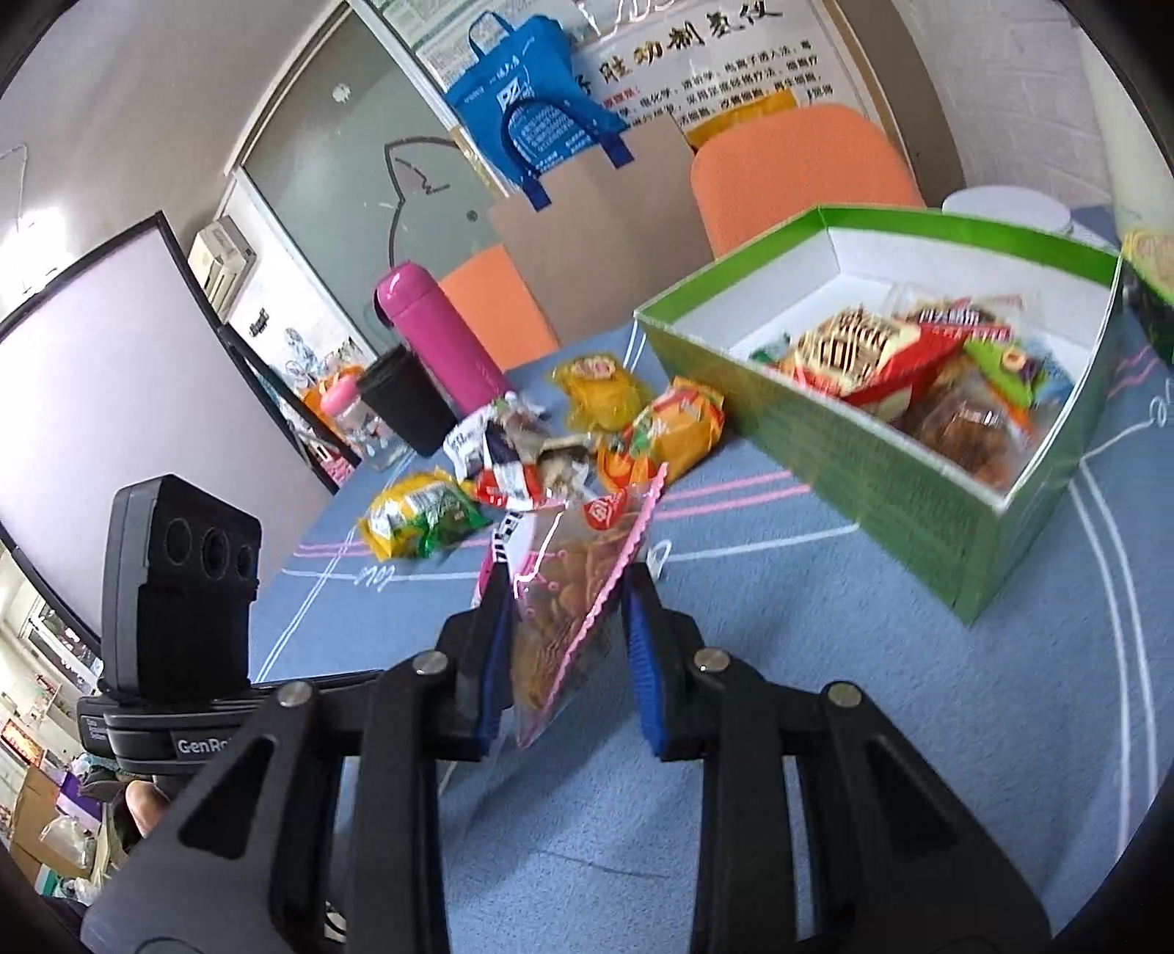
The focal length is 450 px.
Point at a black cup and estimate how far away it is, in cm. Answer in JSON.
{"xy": [397, 389], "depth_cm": 45.9}
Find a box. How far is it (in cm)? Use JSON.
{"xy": [833, 263], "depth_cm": 31.4}
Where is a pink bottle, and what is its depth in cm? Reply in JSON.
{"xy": [409, 299], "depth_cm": 41.0}
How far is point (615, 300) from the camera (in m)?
0.814
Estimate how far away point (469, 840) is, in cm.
14.3
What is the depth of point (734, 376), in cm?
20.6
